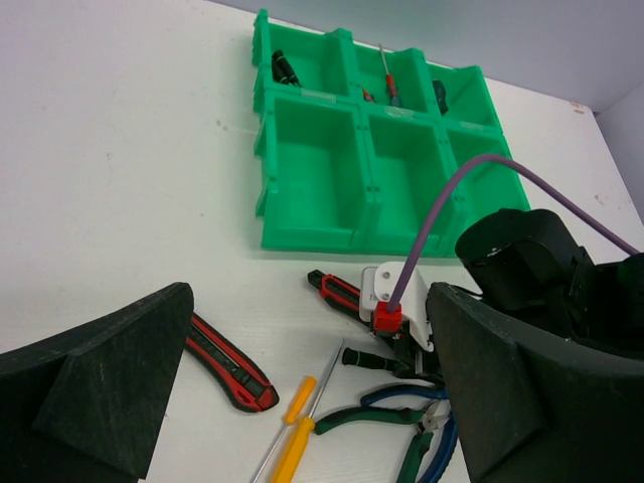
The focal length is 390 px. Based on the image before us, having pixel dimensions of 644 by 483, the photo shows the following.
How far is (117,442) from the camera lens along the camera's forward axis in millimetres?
97

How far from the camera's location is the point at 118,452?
0.318ft

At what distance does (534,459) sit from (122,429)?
96 millimetres

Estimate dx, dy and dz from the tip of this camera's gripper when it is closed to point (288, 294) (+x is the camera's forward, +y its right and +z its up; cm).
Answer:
(29.1, -3.5, -3.7)

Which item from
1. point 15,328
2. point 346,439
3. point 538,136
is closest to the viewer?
point 15,328

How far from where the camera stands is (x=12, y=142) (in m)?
0.404

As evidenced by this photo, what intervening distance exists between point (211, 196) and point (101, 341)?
0.384 metres

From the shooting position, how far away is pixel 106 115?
1.486ft

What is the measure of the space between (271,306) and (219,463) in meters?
0.156

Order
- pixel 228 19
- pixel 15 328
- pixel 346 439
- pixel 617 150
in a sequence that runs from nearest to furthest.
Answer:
pixel 15 328, pixel 346 439, pixel 228 19, pixel 617 150

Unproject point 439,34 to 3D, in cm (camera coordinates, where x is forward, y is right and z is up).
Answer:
(68.1, 20.0, 37.1)

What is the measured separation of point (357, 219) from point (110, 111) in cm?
31.7

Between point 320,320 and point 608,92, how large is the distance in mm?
841

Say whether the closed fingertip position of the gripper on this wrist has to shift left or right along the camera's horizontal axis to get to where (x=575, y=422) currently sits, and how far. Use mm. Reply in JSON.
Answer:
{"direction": "right", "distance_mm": 46}

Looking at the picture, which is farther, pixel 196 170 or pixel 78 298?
pixel 196 170

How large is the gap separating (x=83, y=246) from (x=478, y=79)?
0.600 meters

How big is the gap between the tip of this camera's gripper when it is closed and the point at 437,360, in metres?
0.221

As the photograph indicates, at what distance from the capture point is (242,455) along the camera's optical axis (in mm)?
360

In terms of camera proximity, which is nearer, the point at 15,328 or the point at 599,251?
the point at 15,328

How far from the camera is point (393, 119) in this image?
50.7cm

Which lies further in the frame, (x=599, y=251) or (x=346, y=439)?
(x=599, y=251)

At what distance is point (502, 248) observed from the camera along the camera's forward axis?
263mm

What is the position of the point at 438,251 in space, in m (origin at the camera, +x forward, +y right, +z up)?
(0.501, 0.145, -0.005)

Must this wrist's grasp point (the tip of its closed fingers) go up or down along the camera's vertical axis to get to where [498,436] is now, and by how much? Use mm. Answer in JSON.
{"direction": "down", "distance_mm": 28}

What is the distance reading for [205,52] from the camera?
0.543m

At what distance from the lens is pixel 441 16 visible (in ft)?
2.137

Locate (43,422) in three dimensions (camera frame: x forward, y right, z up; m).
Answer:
(0.072, -0.052, -0.033)
